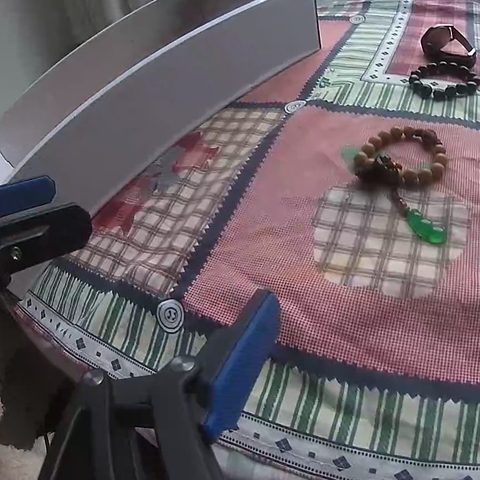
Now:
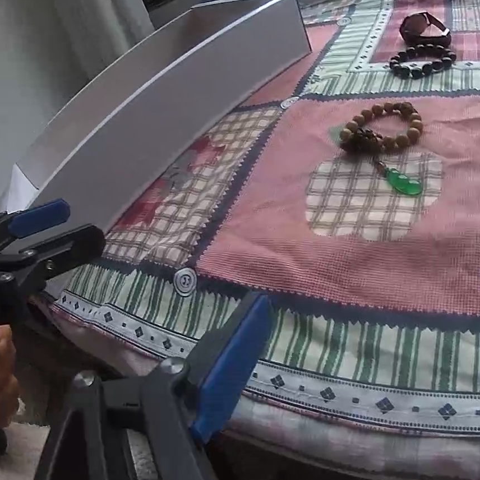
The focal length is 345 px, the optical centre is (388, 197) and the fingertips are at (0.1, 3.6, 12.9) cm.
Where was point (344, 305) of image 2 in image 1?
[359, 368]
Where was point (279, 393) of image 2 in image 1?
[285, 457]
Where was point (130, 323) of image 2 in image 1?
[106, 353]
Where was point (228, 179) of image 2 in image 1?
[222, 193]
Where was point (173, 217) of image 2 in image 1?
[155, 229]
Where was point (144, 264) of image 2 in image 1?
[122, 286]
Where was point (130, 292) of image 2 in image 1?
[105, 316]
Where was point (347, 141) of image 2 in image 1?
[364, 169]
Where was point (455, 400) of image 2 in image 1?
[475, 472]
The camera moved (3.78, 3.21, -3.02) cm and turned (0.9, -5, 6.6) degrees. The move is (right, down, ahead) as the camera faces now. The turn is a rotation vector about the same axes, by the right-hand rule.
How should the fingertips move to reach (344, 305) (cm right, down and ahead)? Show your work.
In image 1: (359, 368)
Lens distortion: too large to triangulate
Estimated depth ≈ 20.4 cm
Right of the camera ≈ -2.7 cm
Down from the camera ≈ 6.7 cm
From the fingertips = (right, down, depth) - fingertips = (-2.7, 6.7, 20.4) - (0.1, 3.6, 12.9) = (-2.8, 3.1, 7.5) cm
Between the fingers? no
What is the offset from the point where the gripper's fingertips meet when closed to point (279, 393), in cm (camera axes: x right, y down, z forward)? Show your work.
In image 1: (285, 457)
Lens distortion: too large to triangulate
Estimated depth ≈ 17.3 cm
Right of the camera ≈ -6.4 cm
Down from the camera ≈ 11.6 cm
From the fingertips = (right, down, depth) - fingertips = (-6.4, 11.6, 17.3) - (0.1, 3.6, 12.9) = (-6.5, 8.0, 4.4) cm
Between the fingers? no
